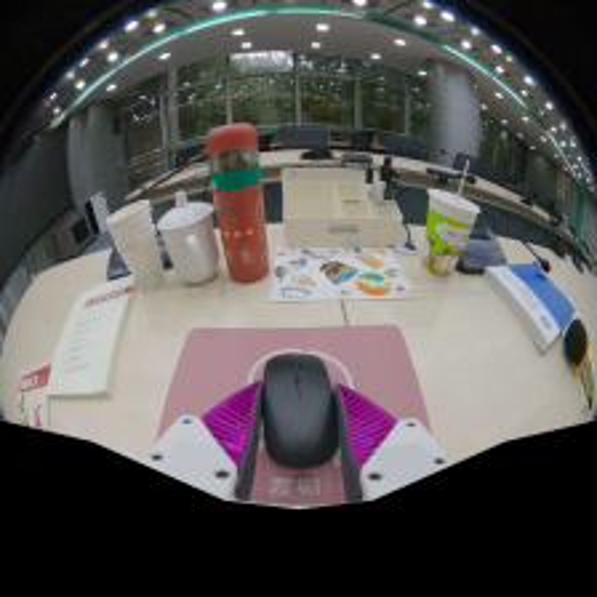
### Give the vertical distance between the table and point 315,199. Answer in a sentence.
Its height is 7.1 cm.

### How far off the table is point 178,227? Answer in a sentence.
It's 10.5 cm up.

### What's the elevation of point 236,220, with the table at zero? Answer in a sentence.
Its height is 10.0 cm.

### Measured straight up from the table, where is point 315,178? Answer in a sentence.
It's 10.3 cm up.

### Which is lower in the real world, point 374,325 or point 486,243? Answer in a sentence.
Point 374,325 is lower.

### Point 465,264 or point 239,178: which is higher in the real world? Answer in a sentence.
Point 239,178 is higher.

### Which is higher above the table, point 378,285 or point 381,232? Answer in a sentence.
Point 381,232 is higher.

